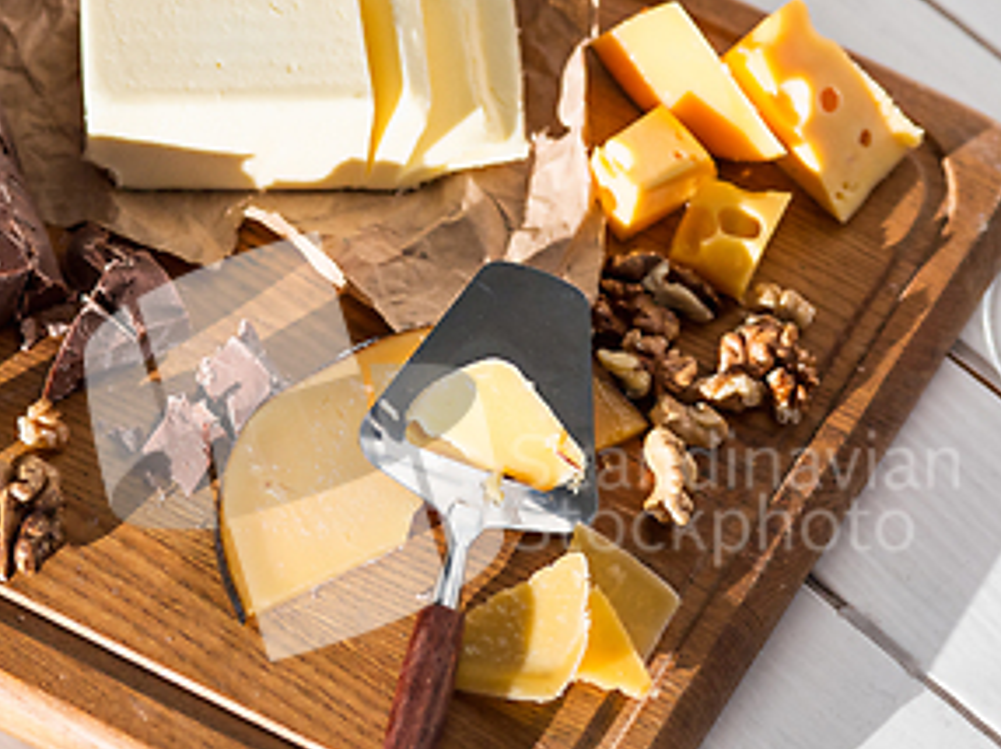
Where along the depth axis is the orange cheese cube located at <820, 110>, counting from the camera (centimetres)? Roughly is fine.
57 cm or so.
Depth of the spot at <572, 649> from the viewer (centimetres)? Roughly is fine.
Looks like 51 cm.
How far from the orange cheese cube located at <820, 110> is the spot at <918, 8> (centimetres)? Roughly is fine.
I get 8 cm.
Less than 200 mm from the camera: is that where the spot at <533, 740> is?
no
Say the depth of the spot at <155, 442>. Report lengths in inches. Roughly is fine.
The spot at <155, 442> sits about 21 in away.
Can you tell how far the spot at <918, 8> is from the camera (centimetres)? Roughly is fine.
Looks like 63 cm.
